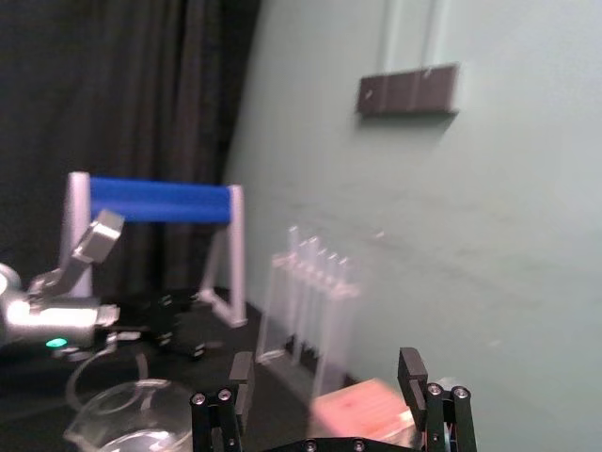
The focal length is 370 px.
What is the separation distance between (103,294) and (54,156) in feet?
1.415

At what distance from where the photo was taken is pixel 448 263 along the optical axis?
0.772 m

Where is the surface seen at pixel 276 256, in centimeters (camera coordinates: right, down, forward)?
(-4.6, 4.0, 60.1)

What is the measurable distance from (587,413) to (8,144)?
1.460m

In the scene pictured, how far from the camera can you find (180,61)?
3.297 ft

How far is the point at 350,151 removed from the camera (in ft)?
3.264

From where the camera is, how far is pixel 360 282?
0.964 m

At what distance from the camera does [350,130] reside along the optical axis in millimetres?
994

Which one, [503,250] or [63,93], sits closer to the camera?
[503,250]

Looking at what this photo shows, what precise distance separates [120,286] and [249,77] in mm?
877

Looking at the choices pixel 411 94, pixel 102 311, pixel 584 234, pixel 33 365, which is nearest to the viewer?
pixel 102 311

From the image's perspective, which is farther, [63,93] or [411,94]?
[63,93]

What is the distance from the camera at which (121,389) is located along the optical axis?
331 mm

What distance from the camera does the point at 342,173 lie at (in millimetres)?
1018

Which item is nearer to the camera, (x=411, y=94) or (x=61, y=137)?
(x=411, y=94)

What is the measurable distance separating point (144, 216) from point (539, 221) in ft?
2.231

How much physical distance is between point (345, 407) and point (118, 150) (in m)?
1.041

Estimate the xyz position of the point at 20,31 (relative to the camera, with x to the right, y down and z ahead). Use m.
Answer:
(-0.772, -0.544, 1.000)

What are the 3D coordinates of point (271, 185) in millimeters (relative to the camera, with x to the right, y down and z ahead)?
(-116, -164, 1295)

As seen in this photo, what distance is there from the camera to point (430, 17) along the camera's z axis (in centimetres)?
80.1

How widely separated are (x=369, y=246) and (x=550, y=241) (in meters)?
0.409

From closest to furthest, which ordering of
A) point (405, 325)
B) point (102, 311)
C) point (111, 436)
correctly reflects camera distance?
1. point (111, 436)
2. point (102, 311)
3. point (405, 325)

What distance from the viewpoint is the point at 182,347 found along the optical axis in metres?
0.455
